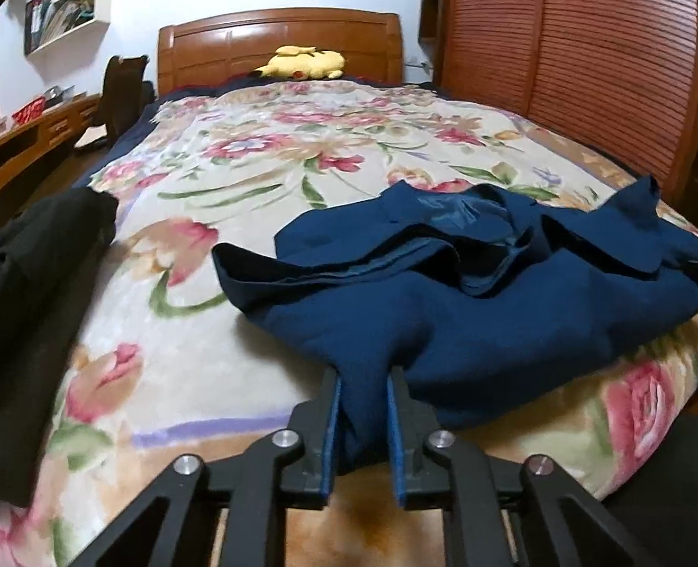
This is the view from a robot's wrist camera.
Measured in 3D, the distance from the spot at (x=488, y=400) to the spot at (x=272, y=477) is 119 mm.
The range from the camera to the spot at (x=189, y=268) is 315 mm.
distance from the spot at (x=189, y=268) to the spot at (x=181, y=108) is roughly 1302 mm
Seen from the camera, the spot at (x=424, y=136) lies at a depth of 738 mm.
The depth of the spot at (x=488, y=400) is 142 mm.
